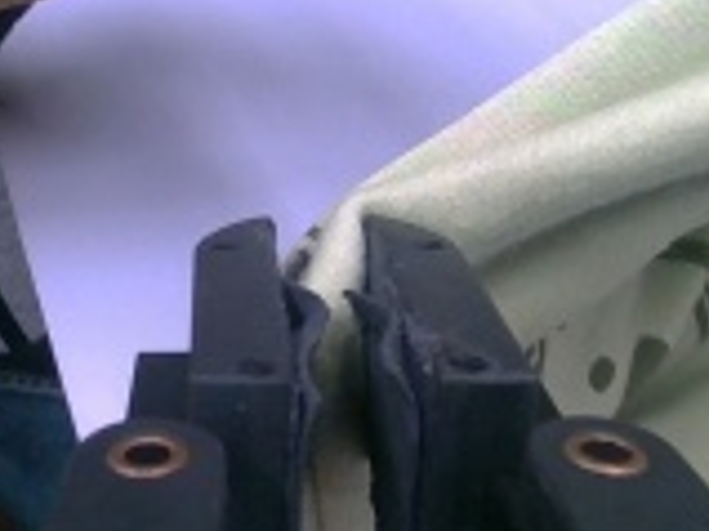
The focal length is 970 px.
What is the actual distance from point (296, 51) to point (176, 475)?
249 mm

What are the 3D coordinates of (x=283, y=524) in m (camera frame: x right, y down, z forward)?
(-0.006, 0.021, 0.079)

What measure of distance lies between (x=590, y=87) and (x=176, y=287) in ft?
0.513

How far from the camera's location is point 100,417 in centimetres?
22.3

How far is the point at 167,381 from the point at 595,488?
0.038m

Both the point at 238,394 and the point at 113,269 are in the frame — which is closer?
the point at 238,394

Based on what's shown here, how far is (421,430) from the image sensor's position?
3.10 inches

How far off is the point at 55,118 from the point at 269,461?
0.238 metres

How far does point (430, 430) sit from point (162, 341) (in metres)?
0.166

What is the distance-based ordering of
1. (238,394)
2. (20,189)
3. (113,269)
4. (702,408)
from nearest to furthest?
(238,394)
(702,408)
(113,269)
(20,189)

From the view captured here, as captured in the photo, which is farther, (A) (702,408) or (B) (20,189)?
(B) (20,189)

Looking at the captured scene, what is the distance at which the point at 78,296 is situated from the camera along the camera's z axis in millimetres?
247

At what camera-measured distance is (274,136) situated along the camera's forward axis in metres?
0.277

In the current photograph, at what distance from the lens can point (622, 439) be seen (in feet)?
0.244

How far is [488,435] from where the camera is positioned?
0.078 m

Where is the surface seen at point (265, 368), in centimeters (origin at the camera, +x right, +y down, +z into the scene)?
(-0.7, 0.8, 7.9)

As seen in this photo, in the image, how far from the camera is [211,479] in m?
0.067

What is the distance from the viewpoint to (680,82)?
0.348 feet

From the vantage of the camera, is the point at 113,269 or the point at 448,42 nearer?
the point at 113,269

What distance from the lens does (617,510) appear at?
0.066 metres

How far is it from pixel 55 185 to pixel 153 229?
39mm

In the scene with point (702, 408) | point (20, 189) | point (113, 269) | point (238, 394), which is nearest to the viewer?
point (238, 394)

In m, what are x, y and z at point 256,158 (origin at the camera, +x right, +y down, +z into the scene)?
(-0.028, -0.030, 0.271)
